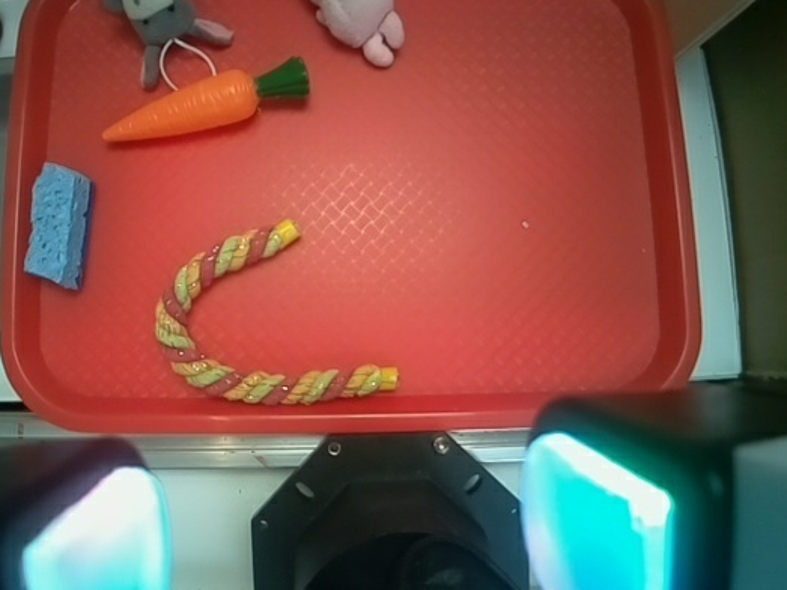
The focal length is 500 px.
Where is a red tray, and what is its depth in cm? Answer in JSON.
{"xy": [495, 152], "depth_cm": 30.3}
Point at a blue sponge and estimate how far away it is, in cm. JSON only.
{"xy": [57, 225], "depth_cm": 28.1}
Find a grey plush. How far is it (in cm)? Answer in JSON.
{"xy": [158, 0], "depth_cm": 28.4}
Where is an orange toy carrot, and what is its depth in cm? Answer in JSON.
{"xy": [187, 104], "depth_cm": 28.6}
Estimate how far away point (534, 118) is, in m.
0.30
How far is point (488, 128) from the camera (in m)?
0.30
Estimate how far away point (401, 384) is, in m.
0.29
